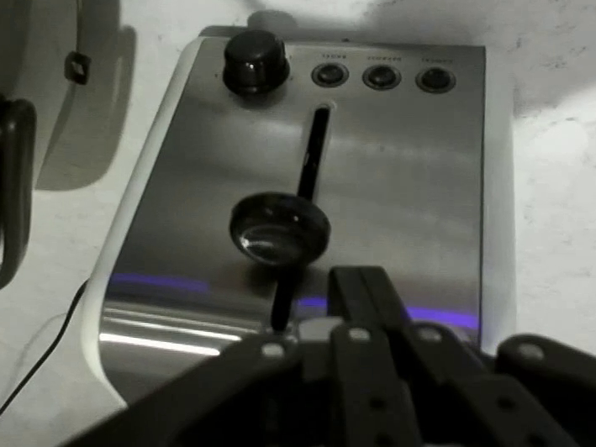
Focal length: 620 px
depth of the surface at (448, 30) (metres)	0.306
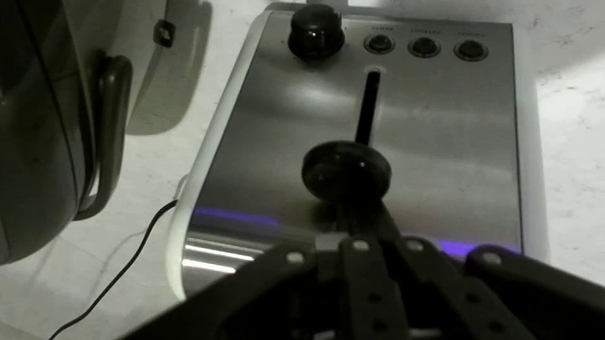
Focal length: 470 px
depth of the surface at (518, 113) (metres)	0.216
